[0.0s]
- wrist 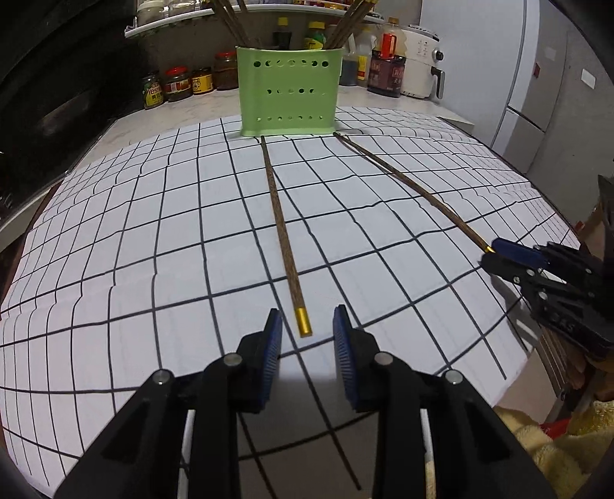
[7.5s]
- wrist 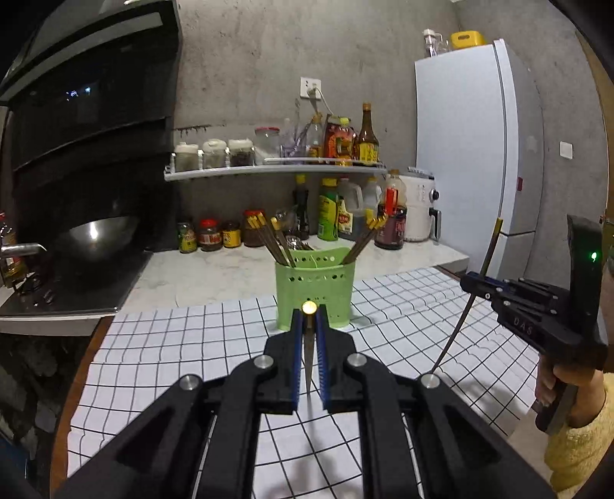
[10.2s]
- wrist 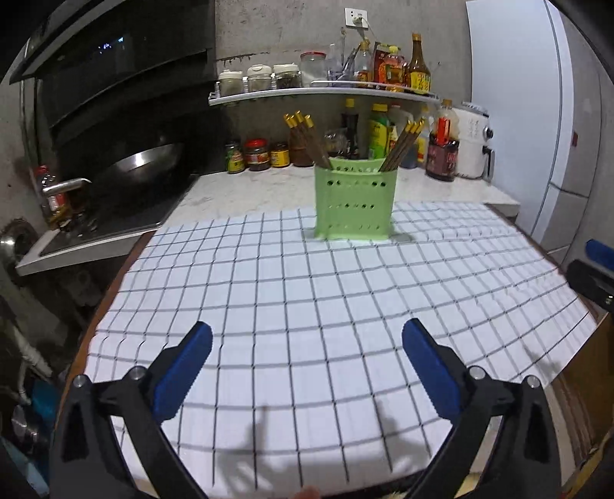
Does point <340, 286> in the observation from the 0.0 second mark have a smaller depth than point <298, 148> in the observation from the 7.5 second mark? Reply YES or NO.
YES
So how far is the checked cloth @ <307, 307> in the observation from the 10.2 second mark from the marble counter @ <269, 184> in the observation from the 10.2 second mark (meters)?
0.490 m
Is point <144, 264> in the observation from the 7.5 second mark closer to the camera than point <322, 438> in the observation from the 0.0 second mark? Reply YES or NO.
NO
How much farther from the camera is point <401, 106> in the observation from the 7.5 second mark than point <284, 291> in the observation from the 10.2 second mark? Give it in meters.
0.569 m
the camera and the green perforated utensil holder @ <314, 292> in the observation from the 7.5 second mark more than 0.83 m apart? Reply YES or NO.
NO
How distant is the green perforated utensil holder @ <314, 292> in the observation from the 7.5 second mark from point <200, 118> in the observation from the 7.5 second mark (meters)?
0.736 m
